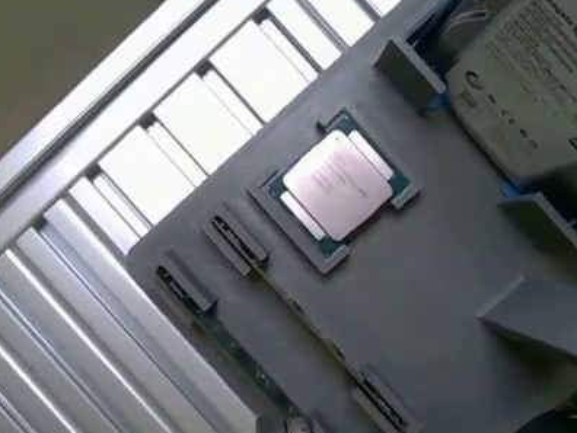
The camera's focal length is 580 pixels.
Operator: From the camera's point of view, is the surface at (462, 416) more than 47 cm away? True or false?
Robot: false
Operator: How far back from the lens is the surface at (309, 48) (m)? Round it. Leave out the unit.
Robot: 0.31
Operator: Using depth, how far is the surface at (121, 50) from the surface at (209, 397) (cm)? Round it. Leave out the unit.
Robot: 19
